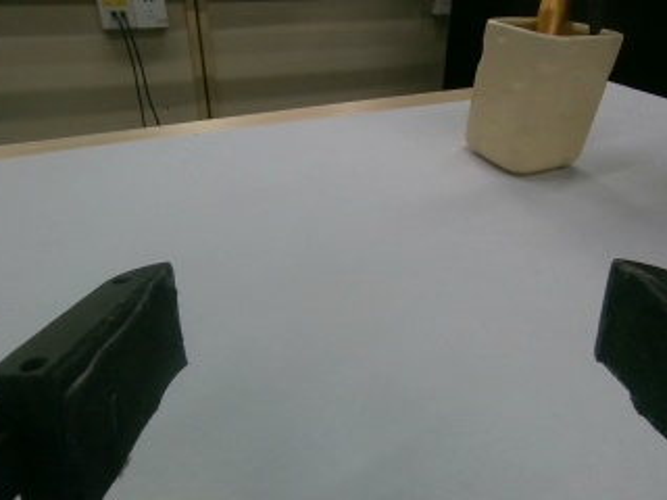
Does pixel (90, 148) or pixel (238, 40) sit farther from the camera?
pixel (238, 40)
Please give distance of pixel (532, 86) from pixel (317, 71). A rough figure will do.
1368 mm
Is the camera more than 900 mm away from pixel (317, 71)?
yes
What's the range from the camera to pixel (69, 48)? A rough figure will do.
1225 mm
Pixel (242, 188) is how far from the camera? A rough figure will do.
342 mm
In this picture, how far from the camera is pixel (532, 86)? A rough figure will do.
330 mm
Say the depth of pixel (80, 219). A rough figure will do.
299 mm
